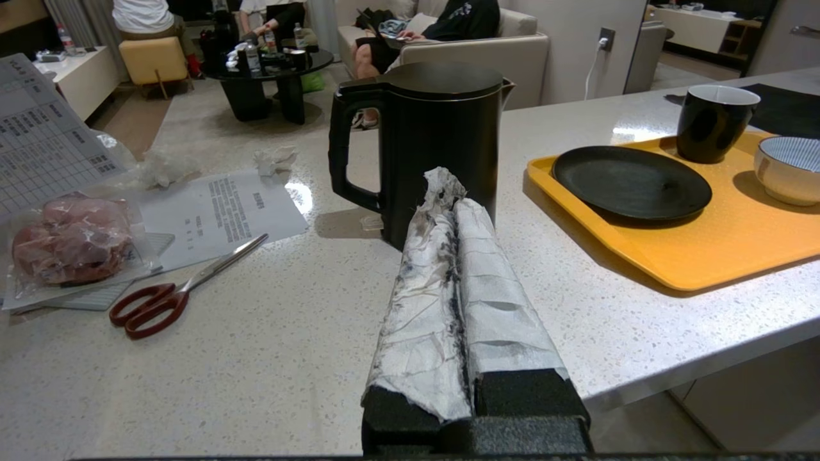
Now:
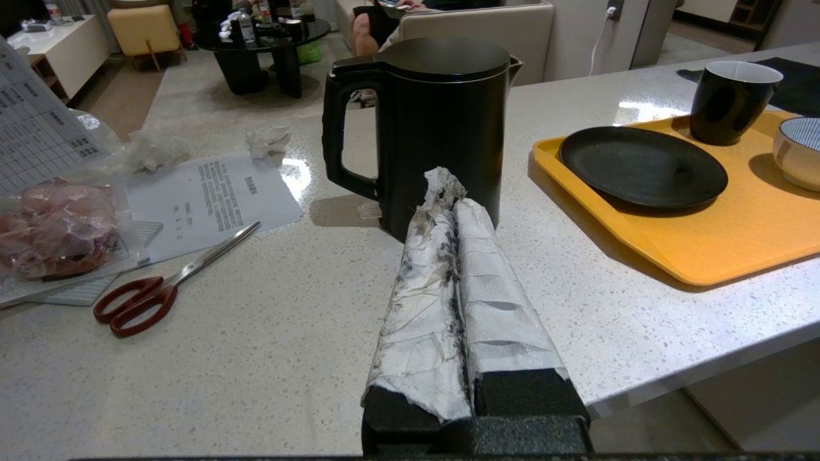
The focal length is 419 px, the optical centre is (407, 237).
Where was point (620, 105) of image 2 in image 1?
[615, 130]
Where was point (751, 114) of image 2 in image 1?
[733, 134]
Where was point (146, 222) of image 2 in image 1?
[159, 234]
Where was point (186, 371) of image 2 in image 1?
[197, 370]
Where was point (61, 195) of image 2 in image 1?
[81, 207]
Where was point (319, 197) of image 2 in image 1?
[324, 211]
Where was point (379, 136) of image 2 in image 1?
[381, 151]
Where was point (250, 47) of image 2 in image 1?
[256, 75]
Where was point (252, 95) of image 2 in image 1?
[256, 122]
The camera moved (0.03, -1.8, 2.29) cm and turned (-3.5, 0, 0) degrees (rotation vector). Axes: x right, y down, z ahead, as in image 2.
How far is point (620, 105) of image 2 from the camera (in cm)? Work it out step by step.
Same point in image 1: (615, 130)
Lens distortion: small
Corrected for the turn = (615, 130) rotated by (3.5, 0, 0) degrees = (619, 102)
Disparity in y = 102 - 105 = -3 px, too small to triangulate
Depth by eye ≈ 72.9 cm
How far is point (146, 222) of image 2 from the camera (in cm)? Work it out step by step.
Same point in image 1: (159, 234)
Lens distortion: small
Corrected for the turn = (159, 234) rotated by (3.5, 0, 0) degrees = (158, 208)
Disparity in y = 208 - 222 = -14 px
Pixels from centre = 208 - 237 = -29 px
Depth = (focal length * move down - pixels from centre * move ahead) / disparity = (419 * (-1.8) - (-29) * 2.29) / (-14) = (-754.2 - (-66.41)) / (-14) = -687.79 / (-14) = 49.1 cm
